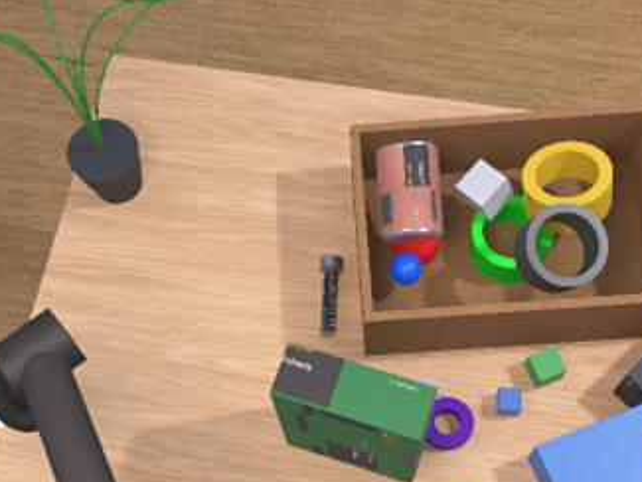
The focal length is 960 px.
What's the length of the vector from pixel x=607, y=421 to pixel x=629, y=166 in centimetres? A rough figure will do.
38 cm
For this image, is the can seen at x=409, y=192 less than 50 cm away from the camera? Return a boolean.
False
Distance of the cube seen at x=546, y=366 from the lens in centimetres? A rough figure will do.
115 cm
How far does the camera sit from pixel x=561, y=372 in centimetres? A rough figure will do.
114 cm
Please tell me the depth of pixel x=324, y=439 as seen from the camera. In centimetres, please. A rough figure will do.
106 cm
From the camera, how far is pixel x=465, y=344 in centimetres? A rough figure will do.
118 cm
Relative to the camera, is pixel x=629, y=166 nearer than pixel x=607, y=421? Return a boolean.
False
